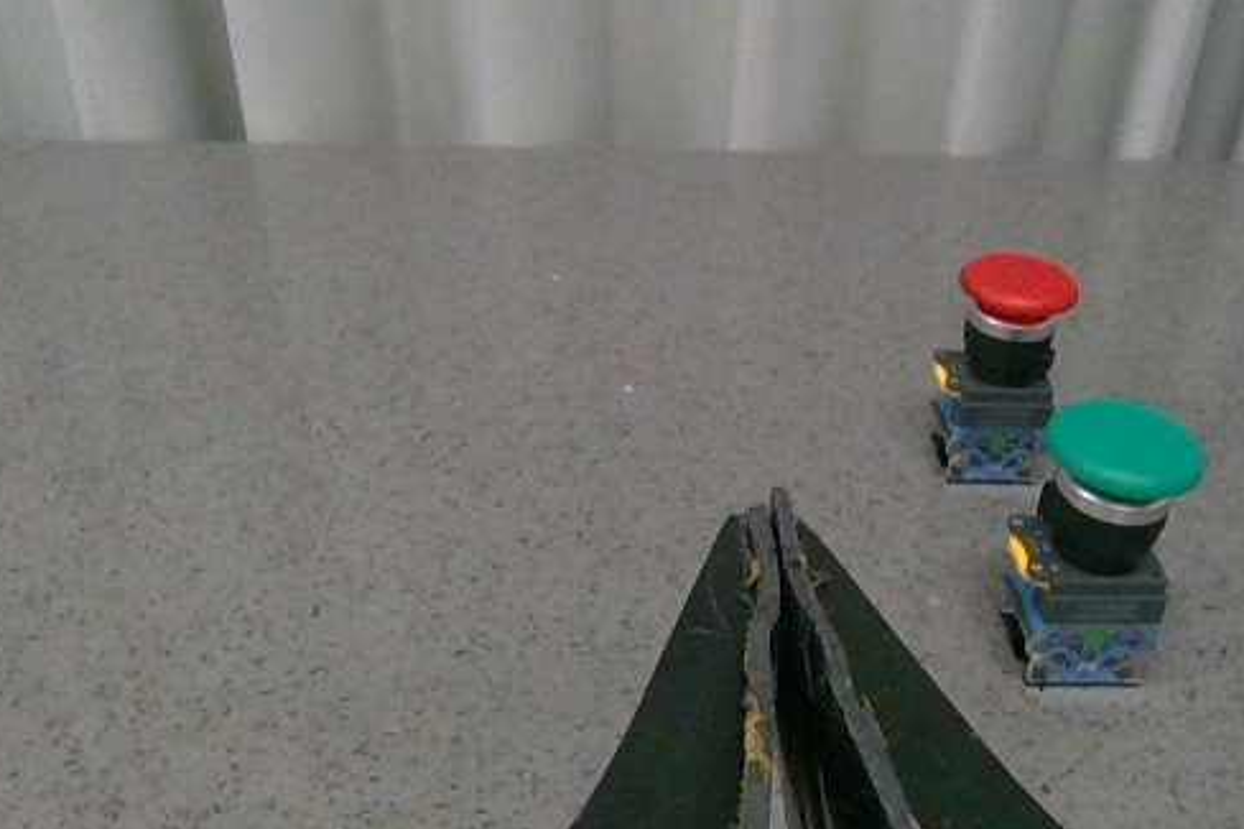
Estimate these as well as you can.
**Going from the bottom of the image toward the top, which do you get to later: the red button @ <1015, 289> or the green button @ <1122, 450>?
(A) the green button
(B) the red button**
B

**Which side border of the image, right or left, has less space between it and the red button @ <1015, 289>?
(A) left
(B) right**
B

**In an unaltered print of this photo, which half, right or left, should you tell a friend to check for the red button @ <1015, 289>?
(A) left
(B) right**
B

